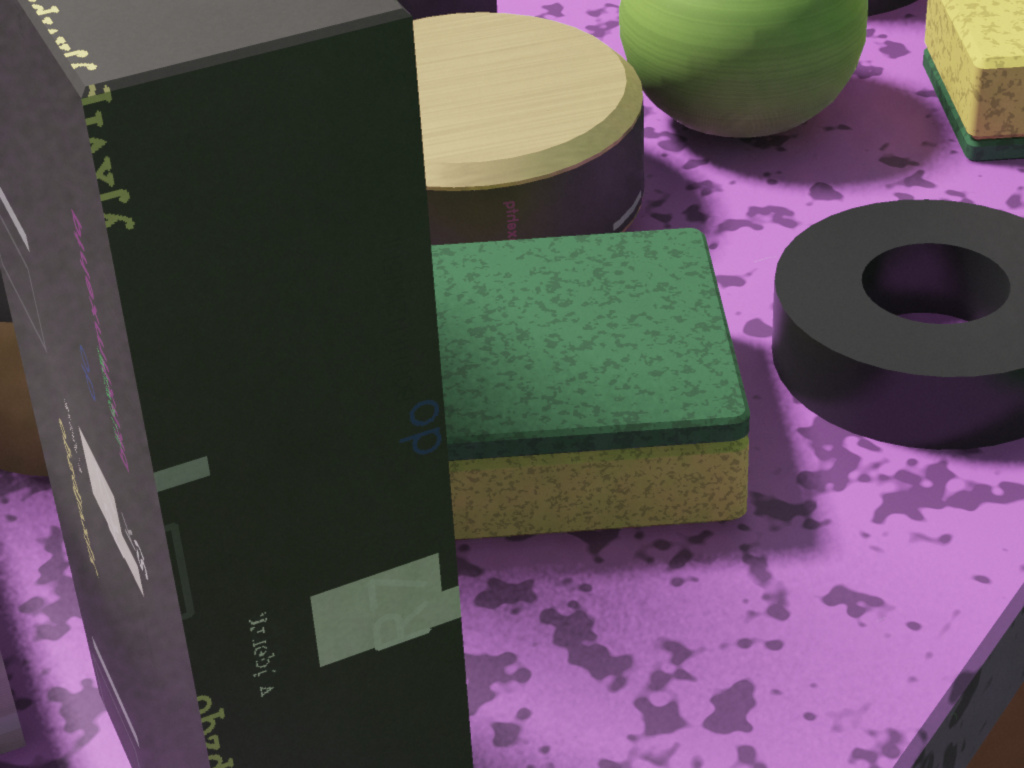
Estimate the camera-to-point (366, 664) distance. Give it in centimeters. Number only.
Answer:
27
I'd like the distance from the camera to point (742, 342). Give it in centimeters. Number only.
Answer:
46
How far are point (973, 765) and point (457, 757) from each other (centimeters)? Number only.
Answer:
139
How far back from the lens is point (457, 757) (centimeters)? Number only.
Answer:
28
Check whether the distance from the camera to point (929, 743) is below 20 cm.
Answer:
nope
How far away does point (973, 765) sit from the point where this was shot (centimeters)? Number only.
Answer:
160
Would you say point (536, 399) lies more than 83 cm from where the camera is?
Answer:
nope
